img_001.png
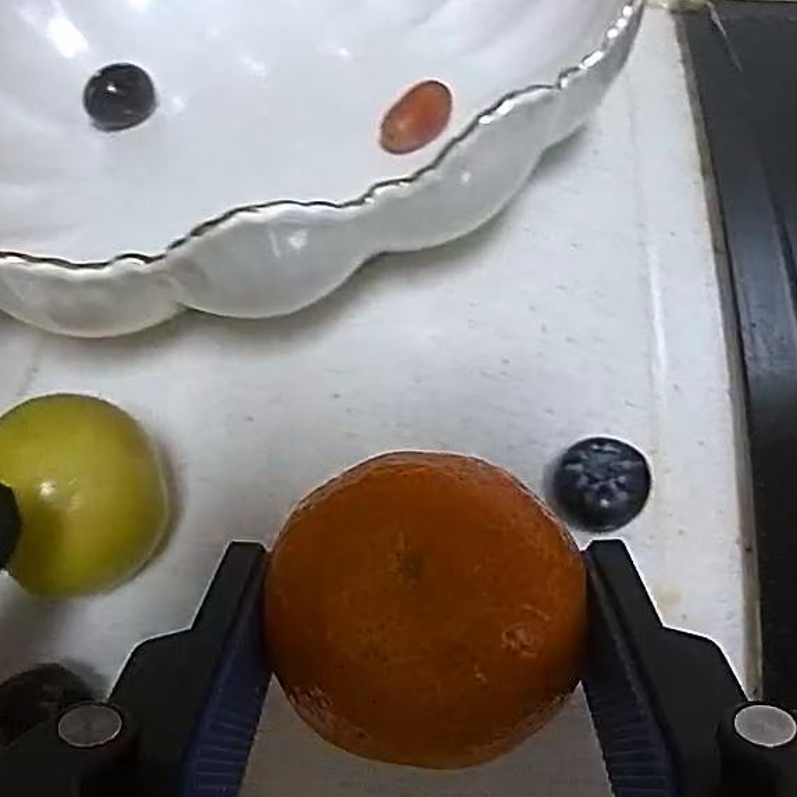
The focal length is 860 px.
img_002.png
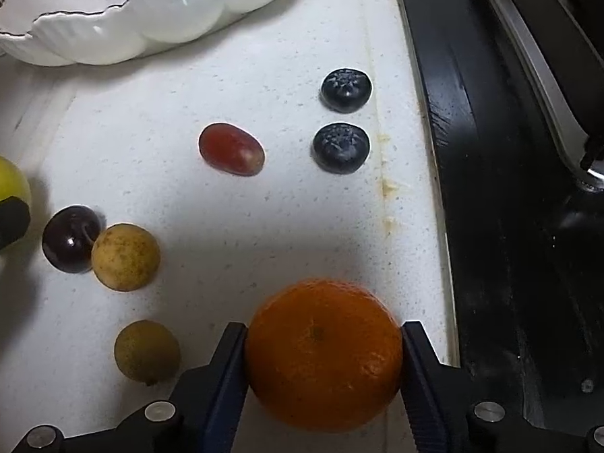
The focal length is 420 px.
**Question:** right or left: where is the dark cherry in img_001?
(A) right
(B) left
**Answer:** (A)

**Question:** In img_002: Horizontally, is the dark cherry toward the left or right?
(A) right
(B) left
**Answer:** (B)

